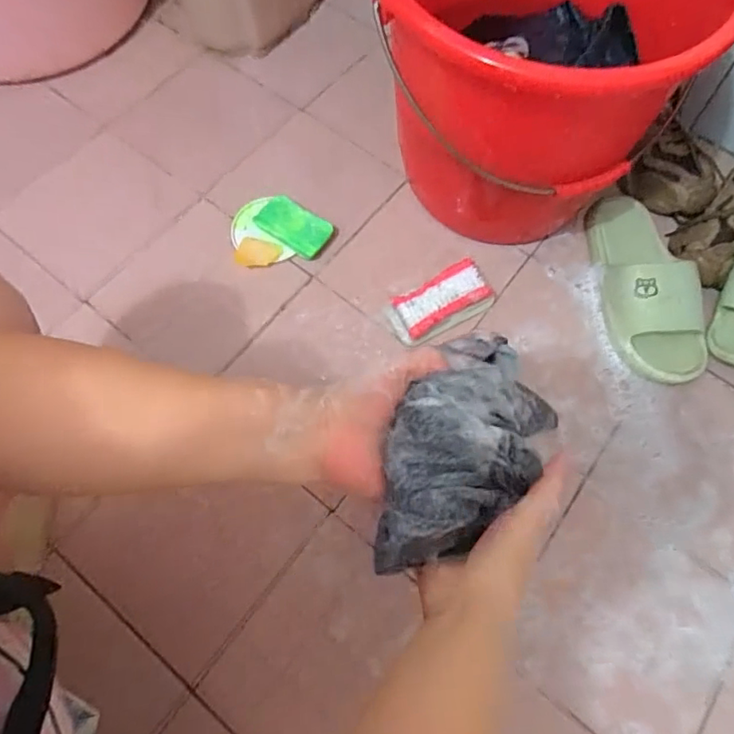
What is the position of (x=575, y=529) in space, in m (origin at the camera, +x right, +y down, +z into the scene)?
(0.224, 0.172, 0.601)

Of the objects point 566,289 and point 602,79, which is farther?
point 566,289

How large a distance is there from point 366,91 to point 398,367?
2.181ft

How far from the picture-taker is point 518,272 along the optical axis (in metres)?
0.694

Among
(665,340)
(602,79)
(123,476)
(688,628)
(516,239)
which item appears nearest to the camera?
(123,476)

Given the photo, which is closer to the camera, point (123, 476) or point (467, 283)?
point (123, 476)

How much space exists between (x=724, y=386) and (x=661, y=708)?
34.7cm

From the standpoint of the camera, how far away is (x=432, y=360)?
371 mm

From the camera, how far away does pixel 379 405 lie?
36.8 cm

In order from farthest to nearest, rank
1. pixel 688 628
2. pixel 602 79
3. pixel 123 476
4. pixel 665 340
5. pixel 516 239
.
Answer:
pixel 516 239, pixel 665 340, pixel 688 628, pixel 602 79, pixel 123 476

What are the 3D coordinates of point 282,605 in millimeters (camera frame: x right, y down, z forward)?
(-84, 238, 598)

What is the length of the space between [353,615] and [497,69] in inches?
20.63

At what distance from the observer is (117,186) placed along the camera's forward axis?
74.6 cm

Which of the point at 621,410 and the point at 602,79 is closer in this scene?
the point at 602,79

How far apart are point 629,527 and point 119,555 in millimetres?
533

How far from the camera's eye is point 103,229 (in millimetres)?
722

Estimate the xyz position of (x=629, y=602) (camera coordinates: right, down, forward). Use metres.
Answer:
(0.269, 0.238, 0.576)

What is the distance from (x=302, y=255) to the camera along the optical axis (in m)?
0.703

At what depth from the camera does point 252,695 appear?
565 mm

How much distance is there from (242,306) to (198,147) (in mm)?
268

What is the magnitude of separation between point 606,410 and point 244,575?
44.0 cm

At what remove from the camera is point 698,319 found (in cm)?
60.5

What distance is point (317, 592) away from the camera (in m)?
0.597
